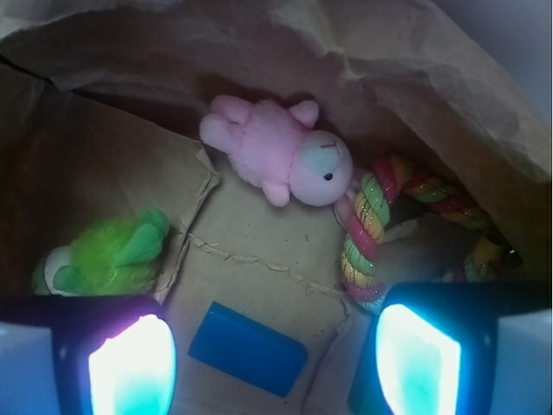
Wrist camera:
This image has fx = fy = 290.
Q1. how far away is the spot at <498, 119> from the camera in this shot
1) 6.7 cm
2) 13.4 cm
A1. 1

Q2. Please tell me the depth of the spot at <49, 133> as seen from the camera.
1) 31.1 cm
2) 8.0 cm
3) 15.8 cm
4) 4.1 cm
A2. 3

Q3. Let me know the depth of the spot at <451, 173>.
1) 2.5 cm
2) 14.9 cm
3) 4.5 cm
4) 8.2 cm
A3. 2

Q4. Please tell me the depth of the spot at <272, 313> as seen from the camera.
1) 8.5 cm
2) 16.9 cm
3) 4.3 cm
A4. 2

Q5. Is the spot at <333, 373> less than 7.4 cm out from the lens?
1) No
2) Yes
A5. 1

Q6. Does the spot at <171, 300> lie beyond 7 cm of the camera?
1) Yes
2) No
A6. 1

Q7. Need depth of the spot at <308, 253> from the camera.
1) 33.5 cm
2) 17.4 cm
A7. 2

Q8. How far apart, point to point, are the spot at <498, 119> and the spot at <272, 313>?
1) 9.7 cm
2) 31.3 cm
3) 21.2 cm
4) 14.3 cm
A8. 4

